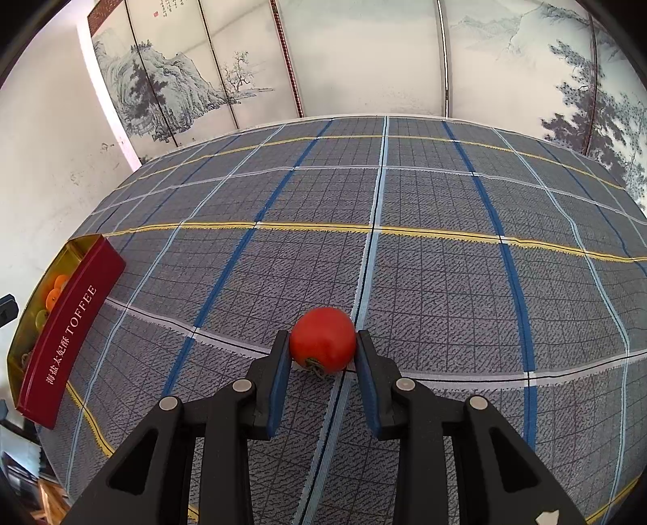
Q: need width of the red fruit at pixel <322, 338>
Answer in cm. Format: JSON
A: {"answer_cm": 3}
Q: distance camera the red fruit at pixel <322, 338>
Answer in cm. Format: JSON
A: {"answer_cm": 10}
